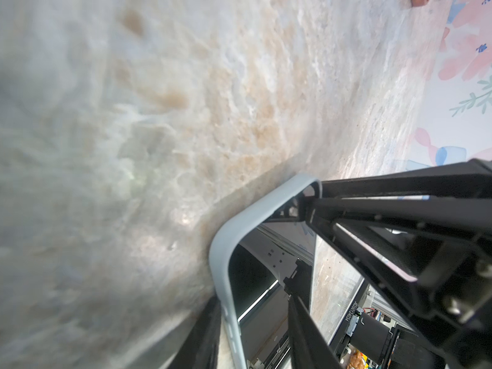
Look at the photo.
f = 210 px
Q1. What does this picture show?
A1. A black gripper reaches from the right to a dark object with a pale, curved rim on a mottled beige and grey surface, with a floral pattern in the upper right corner.

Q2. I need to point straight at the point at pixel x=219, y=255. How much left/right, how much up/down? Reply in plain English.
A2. 0.013 m left and 0.030 m up, then it's aligned.

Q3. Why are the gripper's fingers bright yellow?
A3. The gripper's fingers are black, not yellow.

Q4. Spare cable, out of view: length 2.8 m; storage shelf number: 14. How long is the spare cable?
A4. The spare cable is 2.8 m long.

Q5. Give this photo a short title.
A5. Gripper at a pale-rimmed object

